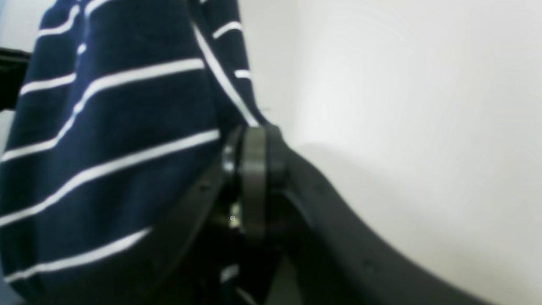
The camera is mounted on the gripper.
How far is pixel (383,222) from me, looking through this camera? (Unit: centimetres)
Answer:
12 cm
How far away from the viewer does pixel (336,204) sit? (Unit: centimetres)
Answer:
8 cm
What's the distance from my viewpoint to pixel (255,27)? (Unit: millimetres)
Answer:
163 mm
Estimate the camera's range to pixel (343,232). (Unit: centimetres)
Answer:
7 cm
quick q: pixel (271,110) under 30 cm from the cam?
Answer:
Yes
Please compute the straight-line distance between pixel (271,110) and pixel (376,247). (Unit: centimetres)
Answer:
10 cm
